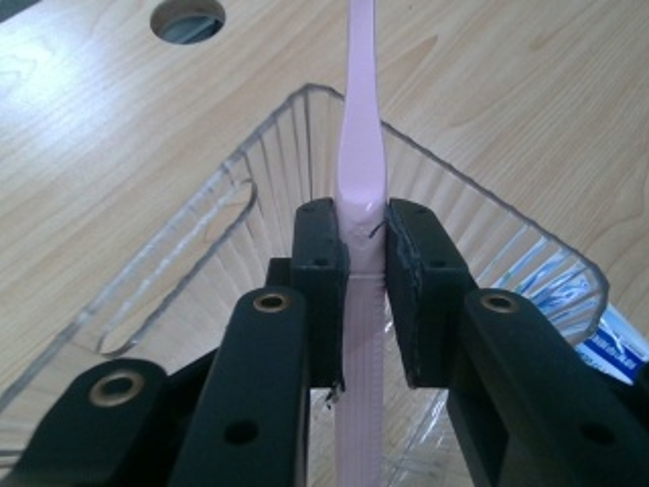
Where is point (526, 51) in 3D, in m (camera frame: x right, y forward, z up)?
(0.131, 0.283, 0.125)

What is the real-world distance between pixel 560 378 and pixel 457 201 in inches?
7.09

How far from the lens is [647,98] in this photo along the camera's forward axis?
0.879 feet

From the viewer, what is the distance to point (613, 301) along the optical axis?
21.0 cm

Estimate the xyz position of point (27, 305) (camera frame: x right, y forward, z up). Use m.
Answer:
(-0.138, 0.206, -0.029)

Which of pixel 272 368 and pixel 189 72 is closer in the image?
pixel 272 368

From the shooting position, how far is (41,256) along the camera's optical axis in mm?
217

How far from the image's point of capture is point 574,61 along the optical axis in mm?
279

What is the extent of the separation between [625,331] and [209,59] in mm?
267

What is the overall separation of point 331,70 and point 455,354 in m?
0.230

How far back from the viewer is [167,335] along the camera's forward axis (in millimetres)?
201

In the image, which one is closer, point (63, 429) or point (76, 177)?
point (63, 429)

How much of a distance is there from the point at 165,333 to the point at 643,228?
0.814ft

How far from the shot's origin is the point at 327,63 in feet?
0.902

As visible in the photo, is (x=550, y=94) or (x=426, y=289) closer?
(x=426, y=289)

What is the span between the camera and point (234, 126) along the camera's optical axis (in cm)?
25.3

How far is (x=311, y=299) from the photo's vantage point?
81 mm

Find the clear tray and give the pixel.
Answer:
[238, 183]

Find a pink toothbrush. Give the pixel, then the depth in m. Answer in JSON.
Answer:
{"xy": [362, 153], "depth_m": 0.102}
